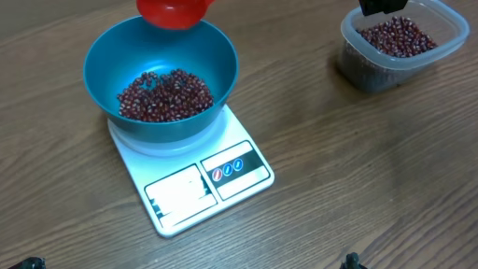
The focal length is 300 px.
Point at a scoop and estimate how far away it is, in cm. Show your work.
Pixel: (173, 14)
Edge pixels: (142, 14), (203, 14)
Size in the image = 203 − 142 = 61 px
Real size ≈ 6.0 cm
Distance = focal length × real size / size in the image = 300 × 6.0 / 61 = 29.5 cm
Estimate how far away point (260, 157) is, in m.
0.37
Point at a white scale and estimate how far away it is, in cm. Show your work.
Pixel: (196, 174)
Edge pixels: (134, 181), (243, 127)
Size in the image = √((243 − 134)² + (181 − 127)²) = 122 px
Real size ≈ 15.2 cm
Distance = focal length × real size / size in the image = 300 × 15.2 / 122 = 37.4 cm
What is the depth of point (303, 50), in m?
0.49
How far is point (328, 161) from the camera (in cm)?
38.9
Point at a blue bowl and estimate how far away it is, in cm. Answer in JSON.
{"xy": [137, 48], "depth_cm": 38.4}
